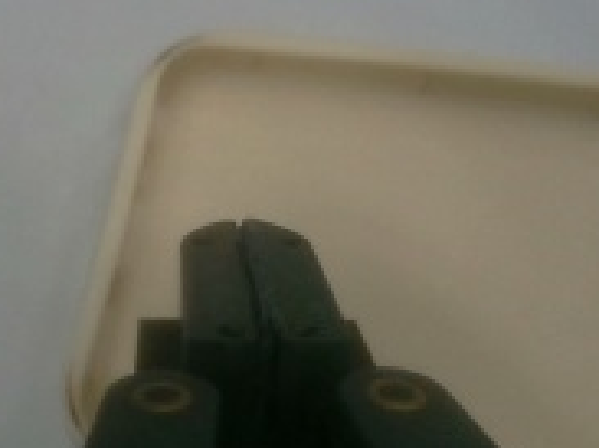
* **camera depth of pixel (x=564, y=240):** 13.7 centimetres
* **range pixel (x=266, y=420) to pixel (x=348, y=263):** 6.0 centimetres
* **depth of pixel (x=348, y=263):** 13.4 centimetres
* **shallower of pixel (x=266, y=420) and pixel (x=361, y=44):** pixel (x=266, y=420)
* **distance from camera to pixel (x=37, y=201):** 13.9 centimetres
